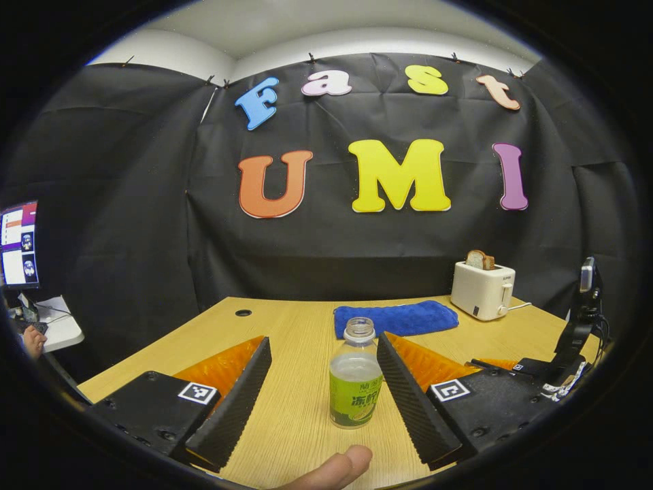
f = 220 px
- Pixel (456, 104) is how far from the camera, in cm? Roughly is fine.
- Pixel (456, 104) sits about 54cm away.
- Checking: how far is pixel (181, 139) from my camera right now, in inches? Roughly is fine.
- It's about 24in away.
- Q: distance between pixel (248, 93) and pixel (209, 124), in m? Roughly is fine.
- Close to 0.23m.
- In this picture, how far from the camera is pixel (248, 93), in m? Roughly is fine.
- Around 0.67m.
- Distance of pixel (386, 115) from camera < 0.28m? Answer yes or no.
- no
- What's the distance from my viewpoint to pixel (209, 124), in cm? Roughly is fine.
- Looks like 67cm.
